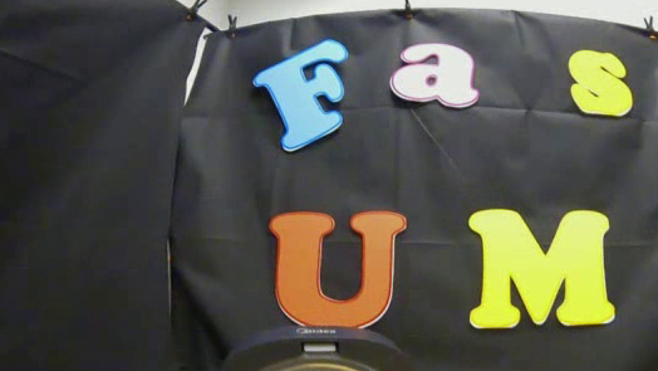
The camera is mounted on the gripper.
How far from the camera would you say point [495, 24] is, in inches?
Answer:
That's 43.1 inches.
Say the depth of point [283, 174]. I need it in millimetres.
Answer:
That's 1045 millimetres.
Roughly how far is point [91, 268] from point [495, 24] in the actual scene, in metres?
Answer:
The distance is about 1.330 metres.
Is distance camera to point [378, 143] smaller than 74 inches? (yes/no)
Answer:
Yes.
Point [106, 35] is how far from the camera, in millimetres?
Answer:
I'd say 909 millimetres.
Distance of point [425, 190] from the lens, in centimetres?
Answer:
Roughly 92.4 centimetres from the viewpoint.
